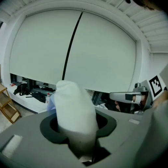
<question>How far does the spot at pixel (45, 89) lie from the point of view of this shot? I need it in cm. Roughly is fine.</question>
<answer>about 111 centimetres</answer>
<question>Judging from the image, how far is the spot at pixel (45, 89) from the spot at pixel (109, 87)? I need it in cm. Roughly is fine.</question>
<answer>about 158 centimetres</answer>
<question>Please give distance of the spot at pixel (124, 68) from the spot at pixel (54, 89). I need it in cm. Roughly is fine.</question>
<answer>about 193 centimetres</answer>
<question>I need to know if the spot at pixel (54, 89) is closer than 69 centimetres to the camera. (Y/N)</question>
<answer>N</answer>
